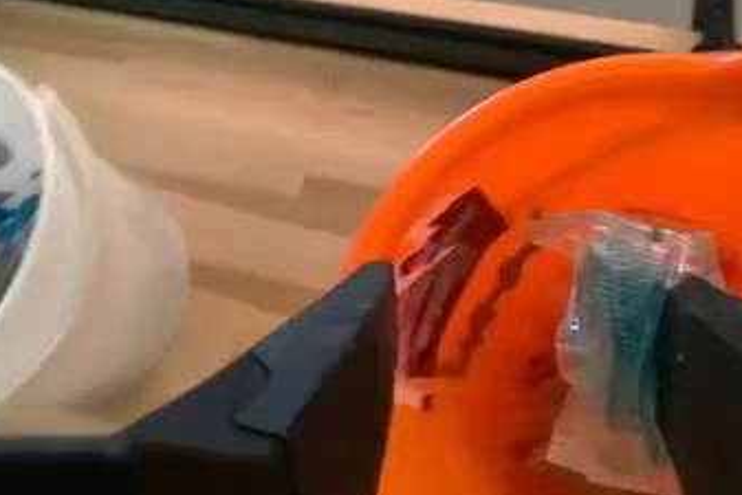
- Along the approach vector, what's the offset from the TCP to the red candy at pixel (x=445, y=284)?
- 0.109 m
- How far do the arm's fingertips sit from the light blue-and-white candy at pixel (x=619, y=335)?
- 0.017 m
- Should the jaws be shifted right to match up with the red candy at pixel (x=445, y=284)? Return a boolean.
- false
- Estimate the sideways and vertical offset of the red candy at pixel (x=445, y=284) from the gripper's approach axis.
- 0.014 m to the left / 0.062 m down
